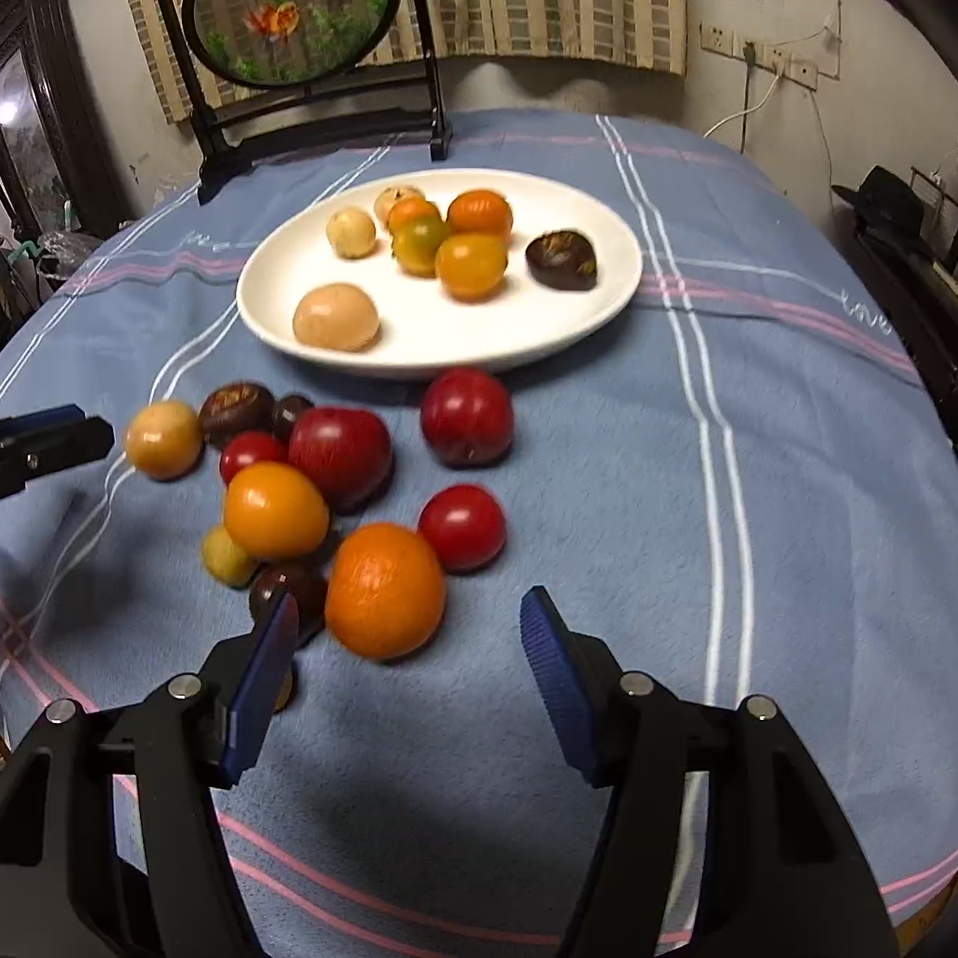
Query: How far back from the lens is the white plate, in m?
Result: 0.242
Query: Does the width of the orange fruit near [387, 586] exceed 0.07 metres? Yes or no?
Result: No
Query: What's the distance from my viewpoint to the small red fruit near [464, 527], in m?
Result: 0.153
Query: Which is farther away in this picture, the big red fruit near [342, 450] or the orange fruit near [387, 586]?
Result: big red fruit
